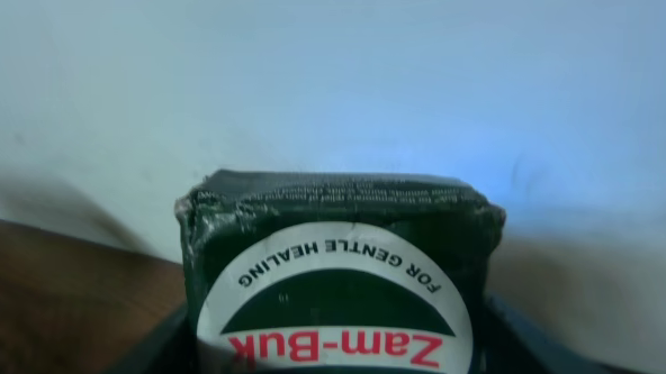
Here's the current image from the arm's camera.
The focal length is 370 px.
The spot at (316, 255) is how far from the camera?
Answer: 6.7 cm
Okay, how far behind the spot at (276, 306) does the spot at (640, 6) sit?
Answer: 6.3 cm
Need the closer of the spot at (144, 234) and the spot at (200, 355) to the camera.
Answer: the spot at (200, 355)
Compared with the spot at (5, 286), is the spot at (577, 234) farther from the camera? Write 1 for yes and 0 for no.
Answer: 0
Say how far the spot at (640, 6) is from the spot at (316, 255).
Answer: 15.0 cm
